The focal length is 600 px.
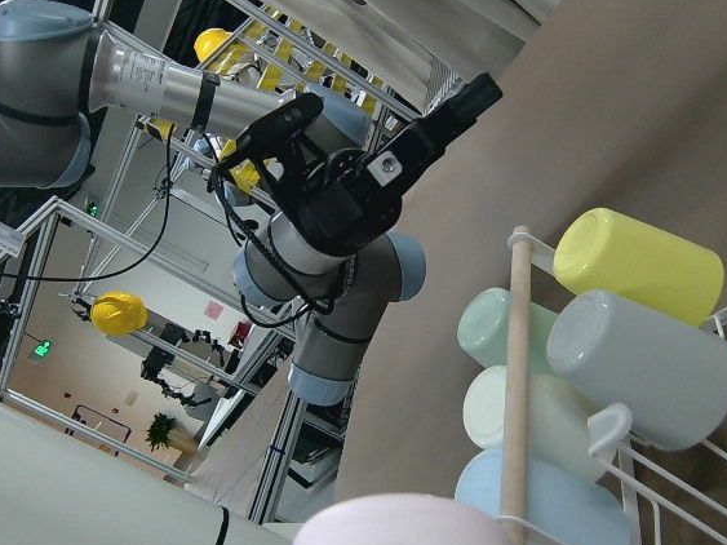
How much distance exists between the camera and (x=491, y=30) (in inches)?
77.76

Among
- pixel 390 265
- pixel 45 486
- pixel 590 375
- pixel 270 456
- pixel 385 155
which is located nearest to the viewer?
pixel 590 375

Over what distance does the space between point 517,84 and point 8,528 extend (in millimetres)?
1184

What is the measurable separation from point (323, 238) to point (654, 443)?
1.017ft

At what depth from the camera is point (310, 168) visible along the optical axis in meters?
0.558

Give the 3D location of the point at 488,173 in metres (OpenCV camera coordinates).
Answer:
(0.239, -0.189, 1.153)

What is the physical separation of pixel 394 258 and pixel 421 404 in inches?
11.35

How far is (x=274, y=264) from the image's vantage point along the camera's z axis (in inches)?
23.26

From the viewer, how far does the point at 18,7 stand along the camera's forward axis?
762 millimetres

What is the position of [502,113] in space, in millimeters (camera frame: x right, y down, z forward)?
(295, -338, 1279)

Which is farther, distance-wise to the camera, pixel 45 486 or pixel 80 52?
pixel 80 52

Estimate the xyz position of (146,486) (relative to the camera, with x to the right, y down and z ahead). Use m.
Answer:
(-0.222, 0.219, 0.603)

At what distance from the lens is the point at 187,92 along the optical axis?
32.60 inches

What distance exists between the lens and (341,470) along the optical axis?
3.346 ft

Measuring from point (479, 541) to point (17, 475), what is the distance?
545mm

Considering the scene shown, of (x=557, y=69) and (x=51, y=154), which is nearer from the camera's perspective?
(x=51, y=154)

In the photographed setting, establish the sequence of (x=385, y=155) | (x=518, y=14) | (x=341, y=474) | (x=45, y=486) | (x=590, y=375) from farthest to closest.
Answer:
(x=518, y=14), (x=341, y=474), (x=45, y=486), (x=385, y=155), (x=590, y=375)

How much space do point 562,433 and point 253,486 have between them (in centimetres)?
140.8

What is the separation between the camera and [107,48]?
31.58 inches

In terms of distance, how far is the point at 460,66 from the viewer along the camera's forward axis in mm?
2010

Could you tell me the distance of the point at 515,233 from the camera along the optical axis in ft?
1.475

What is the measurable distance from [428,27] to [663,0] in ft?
3.961

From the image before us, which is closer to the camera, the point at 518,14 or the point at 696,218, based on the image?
the point at 696,218
